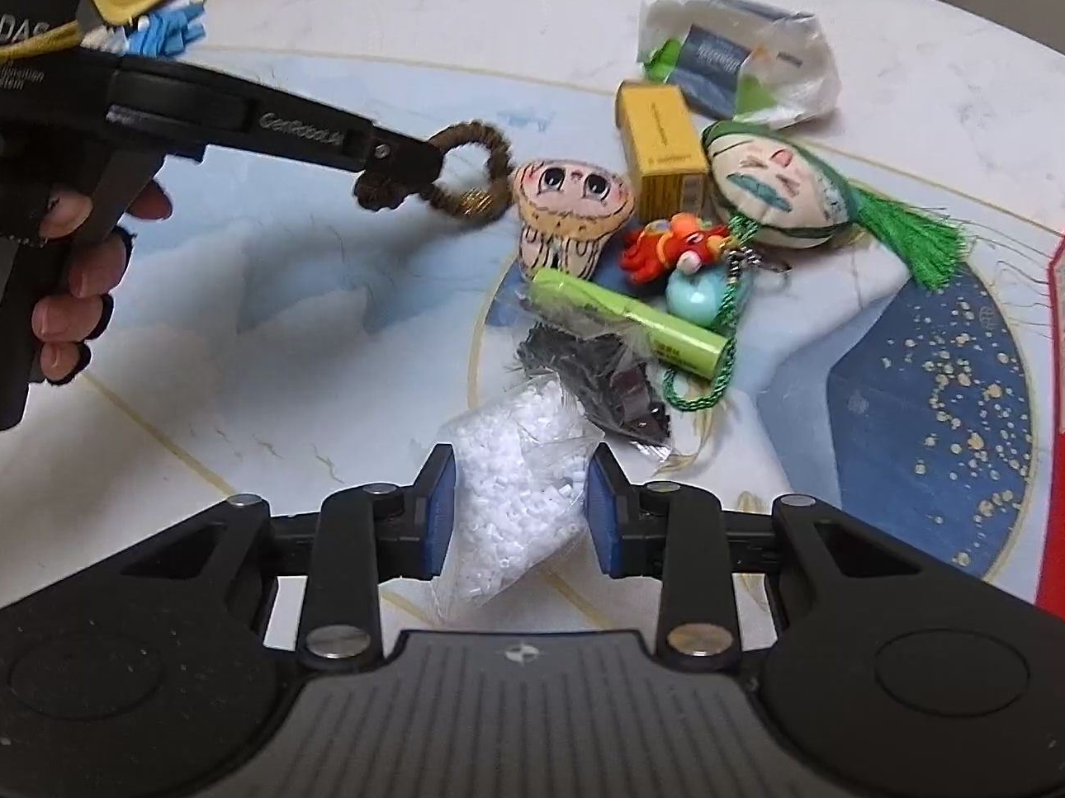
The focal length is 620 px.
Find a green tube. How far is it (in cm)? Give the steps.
Position in the image: (683, 344)
Opposite edges: (534, 278), (720, 360)
Apparent size = √((720 - 534)² + (360 - 278)²) = 203 px
Physical size ≈ 7.9 cm
Depth = focal length · physical size / apparent size = 620 · 7.9 / 203 = 24.1 cm
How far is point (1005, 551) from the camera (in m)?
0.165
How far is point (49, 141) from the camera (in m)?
0.134
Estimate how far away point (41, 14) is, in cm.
11.1
